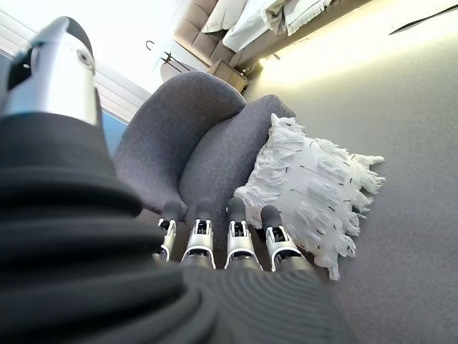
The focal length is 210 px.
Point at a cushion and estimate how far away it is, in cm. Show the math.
Position in the image: (315, 185)
Endpoints: (252, 171), (358, 219)
Span in pixels = √((358 - 252)² + (219 - 171)²) = 116 px
True span ≈ 37.3 cm
Depth = focal length × true span / span in pixels = 210 × 37.3 / 116 = 67.5 cm
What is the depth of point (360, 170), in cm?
70.0
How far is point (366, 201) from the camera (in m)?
0.694
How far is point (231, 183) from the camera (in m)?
0.765
